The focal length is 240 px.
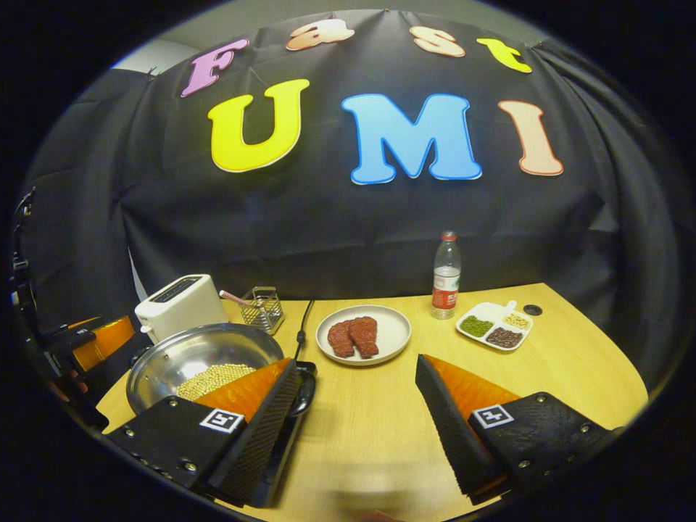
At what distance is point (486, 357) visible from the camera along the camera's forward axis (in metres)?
0.357

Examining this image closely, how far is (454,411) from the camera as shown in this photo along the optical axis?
0.070m

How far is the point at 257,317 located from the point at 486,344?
0.516 metres

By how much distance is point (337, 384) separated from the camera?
1.184 feet

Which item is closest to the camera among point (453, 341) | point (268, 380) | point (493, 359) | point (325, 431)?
point (268, 380)

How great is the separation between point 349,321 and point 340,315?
0.119 ft

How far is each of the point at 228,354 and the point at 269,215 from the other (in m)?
0.455

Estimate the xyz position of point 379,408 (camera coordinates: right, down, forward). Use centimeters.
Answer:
(4.9, 26.4, 29.6)

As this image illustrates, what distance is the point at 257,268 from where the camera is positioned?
68.5 centimetres

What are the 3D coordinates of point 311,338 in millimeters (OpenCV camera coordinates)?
(-85, 203, 507)

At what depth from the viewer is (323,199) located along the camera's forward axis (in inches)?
23.41

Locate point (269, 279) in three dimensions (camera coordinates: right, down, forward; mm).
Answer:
(-246, 65, 694)

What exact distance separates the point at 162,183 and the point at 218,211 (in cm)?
27.4

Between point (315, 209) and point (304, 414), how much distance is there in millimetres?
538

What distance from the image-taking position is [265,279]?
0.695 meters

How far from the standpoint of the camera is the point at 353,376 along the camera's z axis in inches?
14.93

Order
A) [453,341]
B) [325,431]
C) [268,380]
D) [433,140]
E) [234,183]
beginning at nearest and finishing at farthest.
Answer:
[268,380], [325,431], [453,341], [433,140], [234,183]

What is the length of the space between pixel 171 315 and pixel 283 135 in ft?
1.838

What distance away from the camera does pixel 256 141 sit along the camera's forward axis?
1.747ft

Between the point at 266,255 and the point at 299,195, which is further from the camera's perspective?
the point at 266,255

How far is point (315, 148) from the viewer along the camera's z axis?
21.57 inches

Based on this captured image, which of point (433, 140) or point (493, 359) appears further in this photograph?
point (433, 140)

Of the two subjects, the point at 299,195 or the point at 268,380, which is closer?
the point at 268,380
